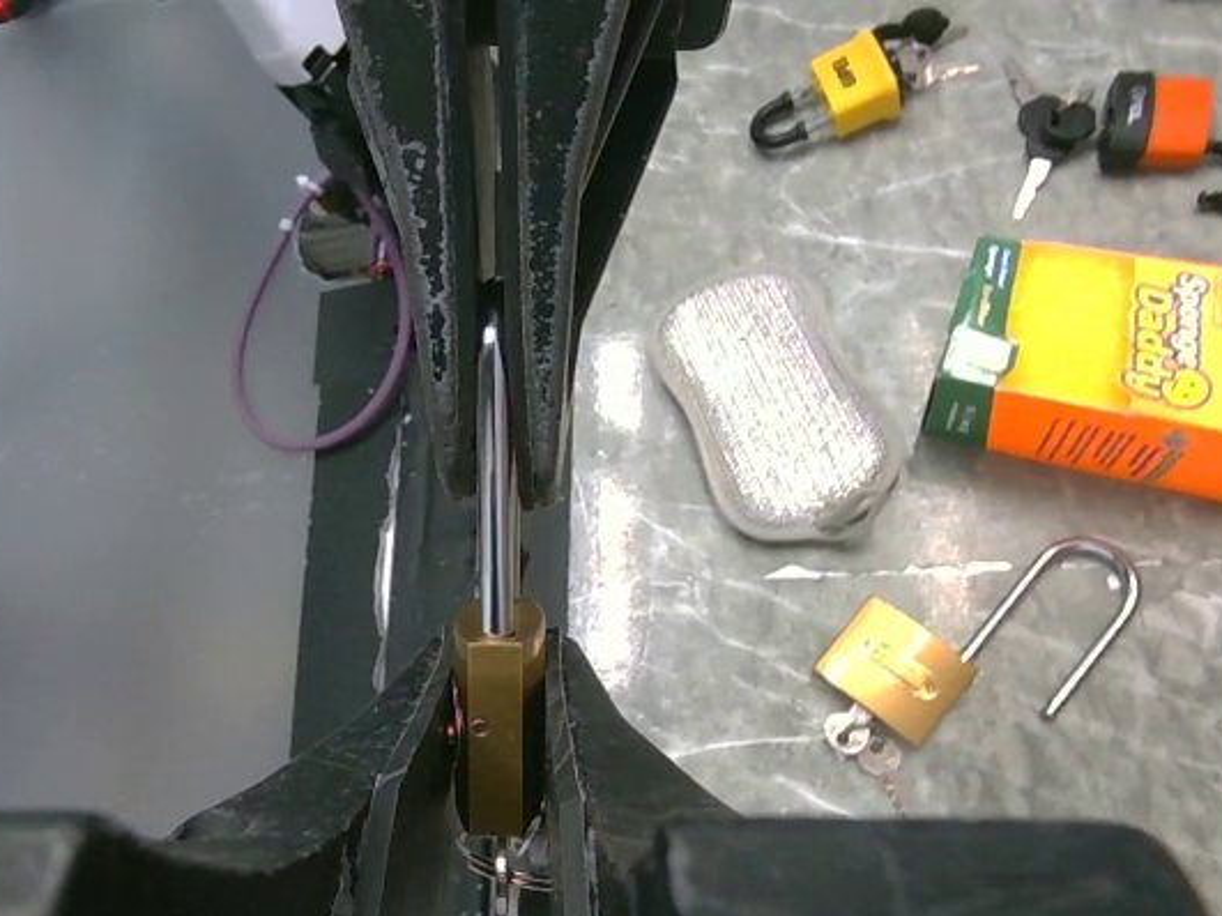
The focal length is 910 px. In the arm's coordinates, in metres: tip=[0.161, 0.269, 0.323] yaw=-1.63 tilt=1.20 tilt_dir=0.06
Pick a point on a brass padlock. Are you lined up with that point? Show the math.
Brass padlock: pixel (889, 661)
Where the gripper would land if lowered straight down: (718, 777)
Gap right in the picture: about 0.080 m
Gap up in the picture: about 0.048 m
Picture right, in the arm's axes = (cos(yaw), sin(yaw)) = (cos(-1.63), sin(-1.63)) = (-0.059, -0.998)
Picture up, in the arm's axes = (-sin(yaw), cos(yaw)) = (0.998, -0.059)
Move = gap right * picture right + gap up * picture up = 0.080 * (-0.059, -0.998) + 0.048 * (0.998, -0.059) = (0.043, -0.083) m
New position = tip + move = (0.161, 0.269) + (0.043, -0.083) = (0.204, 0.186) m
Distance to move = sqrt(0.043^2 + (-0.083)^2) = 0.093 m
Lined up (within 0.02 m)? 0.093 >= 0.02, so no
